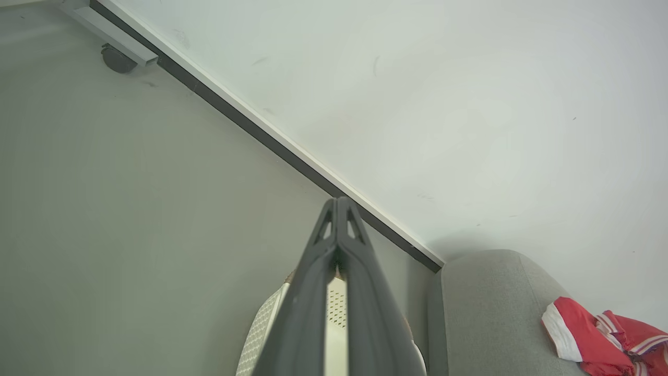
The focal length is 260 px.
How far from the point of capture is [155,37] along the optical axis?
1.870 feet

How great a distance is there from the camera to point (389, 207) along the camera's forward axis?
80.5 cm

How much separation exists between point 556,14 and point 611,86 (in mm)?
205

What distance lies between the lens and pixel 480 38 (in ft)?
1.601

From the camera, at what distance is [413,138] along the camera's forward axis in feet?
2.115

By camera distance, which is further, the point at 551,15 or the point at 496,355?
the point at 496,355

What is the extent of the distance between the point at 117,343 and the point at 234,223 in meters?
0.274

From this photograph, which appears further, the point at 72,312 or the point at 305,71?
the point at 305,71

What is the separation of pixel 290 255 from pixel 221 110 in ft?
1.400

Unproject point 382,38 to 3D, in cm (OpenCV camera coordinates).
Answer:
(10.0, -33.1, 51.7)

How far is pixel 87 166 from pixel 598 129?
105.0cm

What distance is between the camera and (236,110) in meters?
0.669

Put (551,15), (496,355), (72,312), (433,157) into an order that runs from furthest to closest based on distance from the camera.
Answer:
(433,157) → (496,355) → (551,15) → (72,312)

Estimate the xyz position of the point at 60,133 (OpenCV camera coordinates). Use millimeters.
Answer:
(-481, -115, 419)

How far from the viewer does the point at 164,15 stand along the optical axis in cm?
54.6

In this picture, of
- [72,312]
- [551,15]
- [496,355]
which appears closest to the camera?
[72,312]

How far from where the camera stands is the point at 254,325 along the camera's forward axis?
45.3 centimetres

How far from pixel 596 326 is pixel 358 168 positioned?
2.089 feet

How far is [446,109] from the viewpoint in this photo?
58.6 centimetres

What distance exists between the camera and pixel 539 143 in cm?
59.8

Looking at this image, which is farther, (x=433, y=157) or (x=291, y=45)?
(x=433, y=157)

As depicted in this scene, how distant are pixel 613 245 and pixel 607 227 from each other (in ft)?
0.284

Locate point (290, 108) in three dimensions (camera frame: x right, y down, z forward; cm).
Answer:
(-11.2, -23.1, 64.7)
